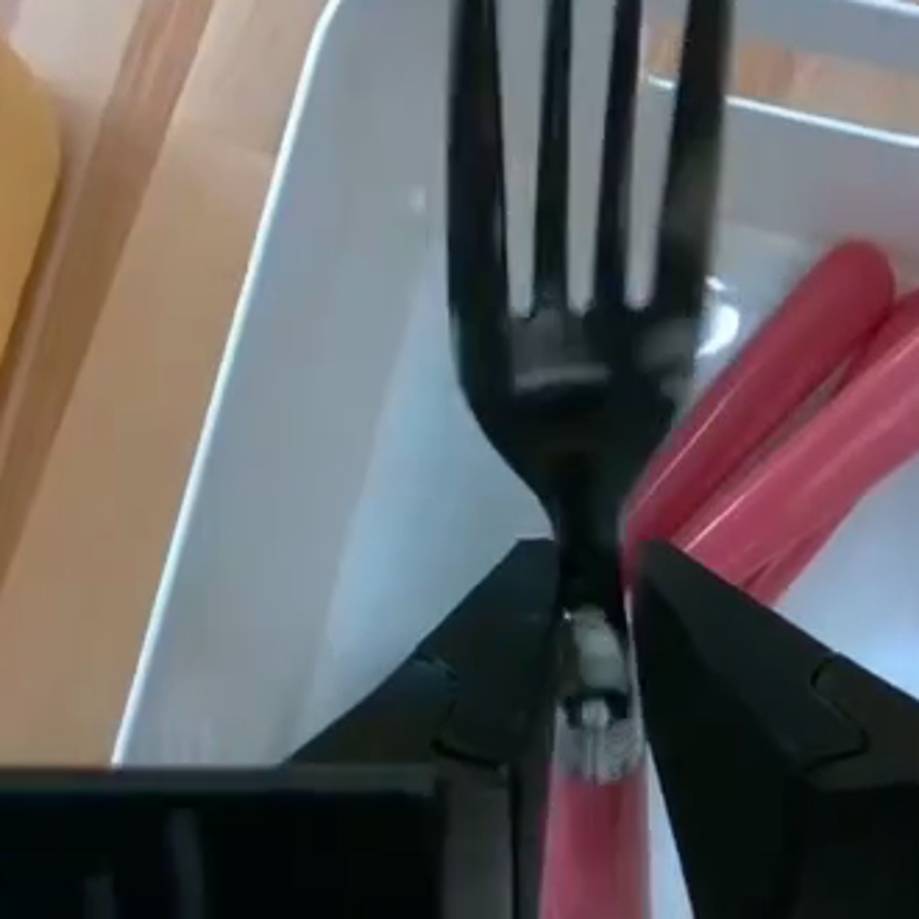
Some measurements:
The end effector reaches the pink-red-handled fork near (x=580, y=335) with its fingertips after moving 0.3 cm to the left, 2.9 cm up and 0.6 cm forward.
